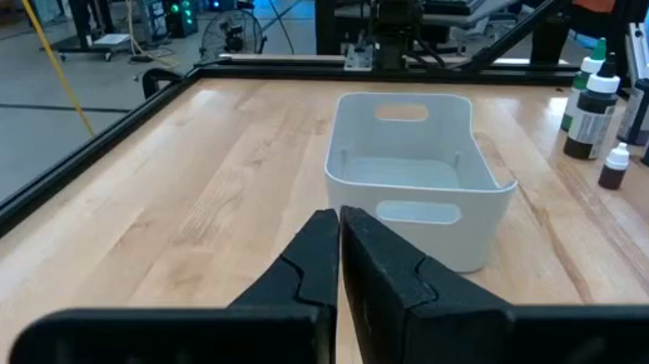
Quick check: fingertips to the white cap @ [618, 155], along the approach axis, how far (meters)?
0.283 meters
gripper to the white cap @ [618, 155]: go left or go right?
Right
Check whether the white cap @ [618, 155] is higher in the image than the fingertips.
Yes
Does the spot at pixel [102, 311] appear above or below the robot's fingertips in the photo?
Below
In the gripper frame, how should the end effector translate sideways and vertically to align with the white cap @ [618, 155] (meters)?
Right: 0.313 meters; down: 0.092 meters
